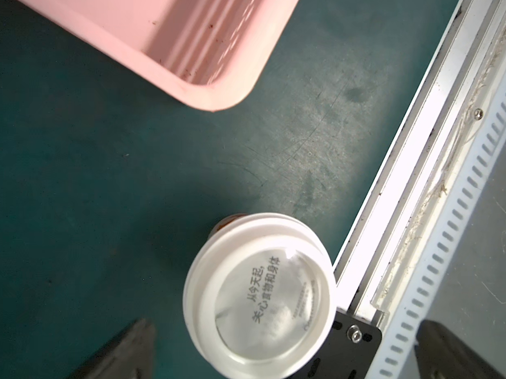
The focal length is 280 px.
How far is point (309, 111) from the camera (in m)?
0.196
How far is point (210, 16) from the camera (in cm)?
16.4
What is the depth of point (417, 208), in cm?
23.6
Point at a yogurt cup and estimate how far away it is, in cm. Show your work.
Location: (259, 285)
Edge pixels: (183, 300), (332, 297)
Apparent size = sqrt((332 - 183)^2 + (300 - 297)^2) = 149 px
Actual size ≈ 6.7 cm
Depth = focal length * actual size / apparent size = 280 * 6.7 / 149 = 12.6 cm
